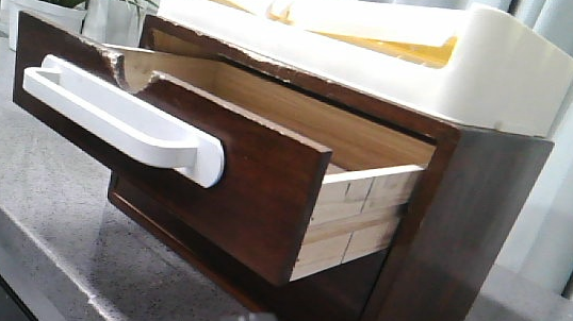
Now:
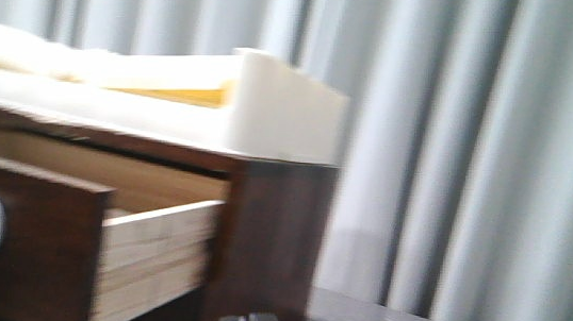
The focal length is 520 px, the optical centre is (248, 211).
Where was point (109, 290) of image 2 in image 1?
[311, 242]
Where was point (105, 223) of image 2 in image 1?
[322, 181]
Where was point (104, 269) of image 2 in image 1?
[312, 222]
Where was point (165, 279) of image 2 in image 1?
[356, 236]
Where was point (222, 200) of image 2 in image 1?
[424, 165]
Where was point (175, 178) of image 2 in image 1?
[374, 132]
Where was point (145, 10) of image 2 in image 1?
out of view
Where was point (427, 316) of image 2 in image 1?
out of view
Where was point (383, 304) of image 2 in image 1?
[565, 296]
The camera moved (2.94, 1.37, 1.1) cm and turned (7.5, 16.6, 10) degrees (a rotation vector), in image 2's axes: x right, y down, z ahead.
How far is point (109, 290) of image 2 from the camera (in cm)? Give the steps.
Match in image 1: (311, 242)
Lens distortion: small
With the camera's turn undone = (311, 242) rotated by (-7.5, -16.6, -10) degrees = (170, 313)
Shift in x = 170 − 109 = 61 px
Pixels from centre = 170 − 248 = -78 px
Depth = (focal length × move right − pixels from centre × move ahead) ÷ shift = (520 × 2.94 − (-78) × 1.1) ÷ 61 = (1528.8 − (-85.8)) ÷ 61 = 1614.6 ÷ 61 = 26.5 cm
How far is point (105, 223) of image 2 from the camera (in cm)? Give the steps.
Match in image 1: (322, 181)
Lens distortion: small
With the camera's turn undone = (322, 181) rotated by (-7.5, -16.6, -10) degrees = (170, 250)
Shift in x = 170 − 105 = 65 px
Pixels from centre = 170 − 248 = -78 px
Depth = (focal length × move right − pixels from centre × move ahead) ÷ shift = (520 × 2.94 − (-78) × 1.1) ÷ 65 = (1528.8 − (-85.8)) ÷ 65 = 1614.6 ÷ 65 = 24.8 cm
